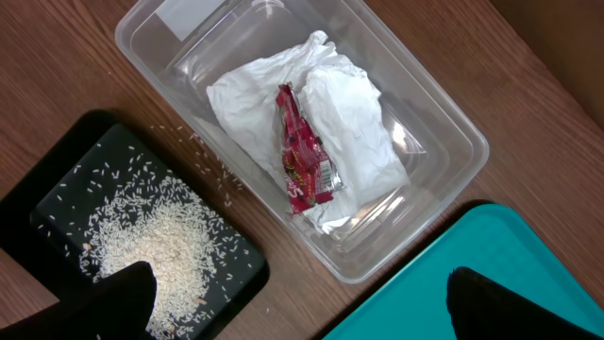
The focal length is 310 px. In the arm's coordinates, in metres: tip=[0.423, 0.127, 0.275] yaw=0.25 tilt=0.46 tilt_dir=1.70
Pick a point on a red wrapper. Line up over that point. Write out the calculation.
Red wrapper: pixel (309, 166)
Where the gripper would land: (289, 204)
Gap right in the image ≈ 0.020 m
Gap up in the image ≈ 0.038 m
Image right, in the arm's axes = (cos(yaw), sin(yaw)) = (cos(0.25), sin(0.25)) = (0.969, 0.247)
Image up, in the arm's axes = (-sin(yaw), cos(yaw)) = (-0.247, 0.969)
Move = gap right * image right + gap up * image up = 0.020 * (0.969, 0.247) + 0.038 * (-0.247, 0.969) = (0.010, 0.042) m
Target = tip + move = (0.423, 0.127) + (0.010, 0.042) = (0.433, 0.169) m
Distance to move = sqrt(0.010^2 + 0.042^2) = 0.043 m
Lined up before the move (within 0.02 m)? 0.043 >= 0.02, so no
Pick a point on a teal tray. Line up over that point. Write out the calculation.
Teal tray: pixel (489, 244)
Where the gripper would land: (289, 204)
Gap right in the image ≈ 0.252 m
Gap up in the image ≈ -0.055 m
Image right, in the arm's axes = (cos(yaw), sin(yaw)) = (cos(0.25), sin(0.25)) = (0.969, 0.247)
Image up, in the arm's axes = (-sin(yaw), cos(yaw)) = (-0.247, 0.969)
Move = gap right * image right + gap up * image up = 0.252 * (0.969, 0.247) + (-0.055) * (-0.247, 0.969) = (0.258, 0.009) m
Target = tip + move = (0.423, 0.127) + (0.258, 0.009) = (0.681, 0.136) m
Distance to move = sqrt(0.258^2 + 0.009^2) = 0.258 m
Lined up before the move (within 0.02 m)? 0.258 >= 0.02, so no
